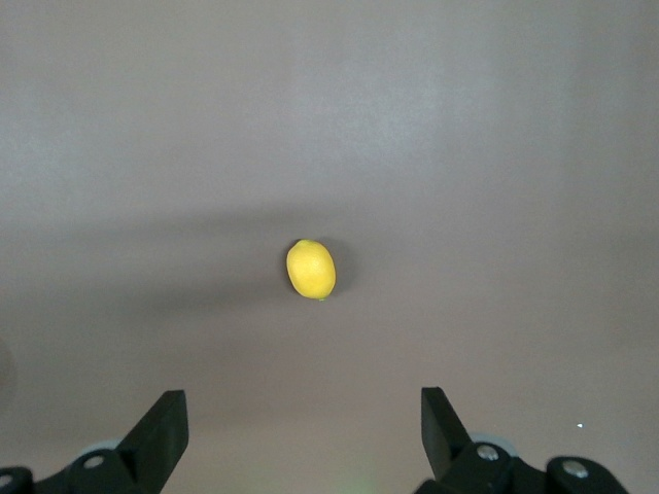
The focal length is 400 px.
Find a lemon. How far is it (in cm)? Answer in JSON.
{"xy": [310, 265], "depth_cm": 52.2}
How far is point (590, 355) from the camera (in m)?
0.62
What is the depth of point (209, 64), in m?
0.51
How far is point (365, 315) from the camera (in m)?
0.59
